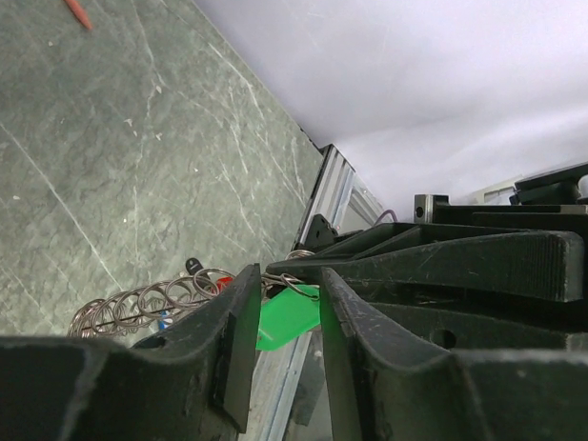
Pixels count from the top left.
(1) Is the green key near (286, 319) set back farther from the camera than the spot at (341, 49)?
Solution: Nope.
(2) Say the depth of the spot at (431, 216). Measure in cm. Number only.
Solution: 19.9
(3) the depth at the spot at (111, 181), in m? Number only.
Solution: 0.440
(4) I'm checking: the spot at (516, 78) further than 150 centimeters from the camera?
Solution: Nope.
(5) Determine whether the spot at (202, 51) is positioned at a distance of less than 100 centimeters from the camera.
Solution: Yep.
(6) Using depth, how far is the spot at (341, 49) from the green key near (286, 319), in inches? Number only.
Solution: 24.1
